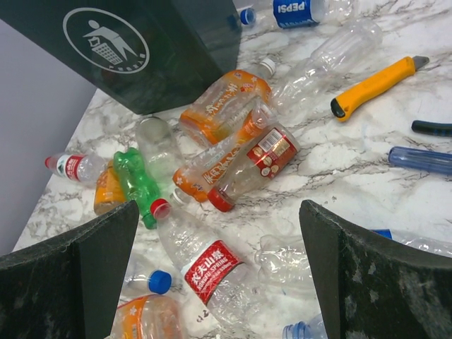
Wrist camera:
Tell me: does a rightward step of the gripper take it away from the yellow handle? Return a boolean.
False

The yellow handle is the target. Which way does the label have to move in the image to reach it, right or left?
Right

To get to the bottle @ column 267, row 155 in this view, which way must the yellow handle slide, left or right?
Left

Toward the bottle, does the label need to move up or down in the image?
Up

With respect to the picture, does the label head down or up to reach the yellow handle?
Up

